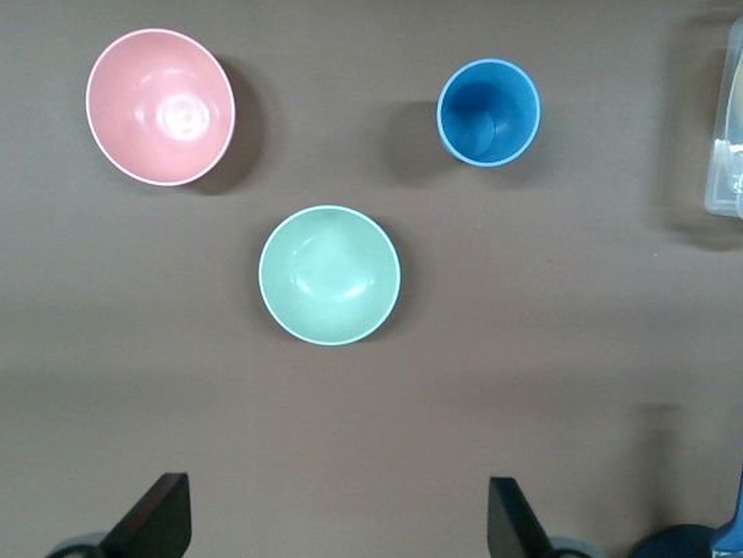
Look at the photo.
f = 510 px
right of the claw: the blue cup at [489, 107]? True or false? True
So how far away from us is the blue cup at [489, 107] in this picture? Roughly is fine. ~483mm
In the robot's wrist image, does the tool tip move up or down to aim at the blue cup at [489, 107]? Up
